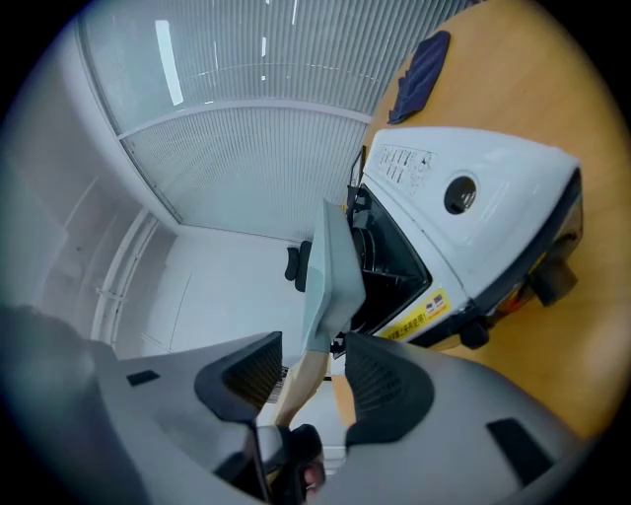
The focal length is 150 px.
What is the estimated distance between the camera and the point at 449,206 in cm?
6.3

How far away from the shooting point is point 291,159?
2.153 ft

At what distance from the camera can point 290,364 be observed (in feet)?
3.704

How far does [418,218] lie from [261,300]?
1.423 metres

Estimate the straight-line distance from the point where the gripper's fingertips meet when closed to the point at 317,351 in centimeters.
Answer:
3.7

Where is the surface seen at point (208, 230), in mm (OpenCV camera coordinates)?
(-1071, -235, 1286)

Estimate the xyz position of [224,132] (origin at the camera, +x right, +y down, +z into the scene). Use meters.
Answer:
(-0.438, -0.580, 0.525)

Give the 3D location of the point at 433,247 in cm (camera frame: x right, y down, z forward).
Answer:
(6.8, -0.4, 7.3)

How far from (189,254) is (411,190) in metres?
1.978

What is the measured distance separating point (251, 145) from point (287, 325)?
4.452 feet

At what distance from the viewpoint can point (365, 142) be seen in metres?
0.483

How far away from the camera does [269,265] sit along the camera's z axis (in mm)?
1425

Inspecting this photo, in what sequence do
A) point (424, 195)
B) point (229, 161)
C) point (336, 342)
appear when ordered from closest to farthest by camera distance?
point (424, 195)
point (336, 342)
point (229, 161)

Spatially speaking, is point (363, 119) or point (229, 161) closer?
point (363, 119)

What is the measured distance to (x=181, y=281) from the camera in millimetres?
1268

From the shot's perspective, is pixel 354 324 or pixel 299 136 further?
pixel 299 136

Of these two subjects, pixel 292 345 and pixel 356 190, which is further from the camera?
pixel 292 345

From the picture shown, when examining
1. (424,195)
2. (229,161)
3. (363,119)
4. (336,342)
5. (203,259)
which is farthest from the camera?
(203,259)

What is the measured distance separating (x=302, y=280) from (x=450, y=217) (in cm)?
130.7

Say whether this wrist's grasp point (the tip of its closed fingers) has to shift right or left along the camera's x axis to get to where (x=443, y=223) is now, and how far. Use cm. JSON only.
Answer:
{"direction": "right", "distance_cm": 7.8}

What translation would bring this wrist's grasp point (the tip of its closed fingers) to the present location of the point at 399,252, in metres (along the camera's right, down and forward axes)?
(0.073, -0.054, 0.002)

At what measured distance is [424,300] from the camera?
0.074 metres

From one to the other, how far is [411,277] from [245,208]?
114.9 centimetres

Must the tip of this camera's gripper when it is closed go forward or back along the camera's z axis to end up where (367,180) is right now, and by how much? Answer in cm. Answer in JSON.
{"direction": "forward", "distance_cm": 9.1}

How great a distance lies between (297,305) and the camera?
134.1 centimetres

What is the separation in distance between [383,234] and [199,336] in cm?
171.2

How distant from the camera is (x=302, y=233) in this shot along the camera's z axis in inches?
48.24
